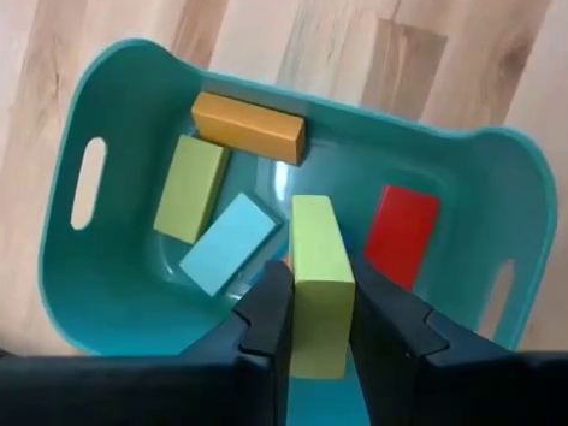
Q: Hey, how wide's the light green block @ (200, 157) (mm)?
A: 32 mm
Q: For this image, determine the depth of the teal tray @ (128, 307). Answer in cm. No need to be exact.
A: 22 cm
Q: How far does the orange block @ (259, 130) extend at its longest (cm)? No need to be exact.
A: 6 cm
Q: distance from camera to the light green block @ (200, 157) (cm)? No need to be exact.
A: 23 cm
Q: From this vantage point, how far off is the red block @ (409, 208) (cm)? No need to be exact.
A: 21 cm
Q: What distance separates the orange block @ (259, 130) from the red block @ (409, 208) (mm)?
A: 91 mm
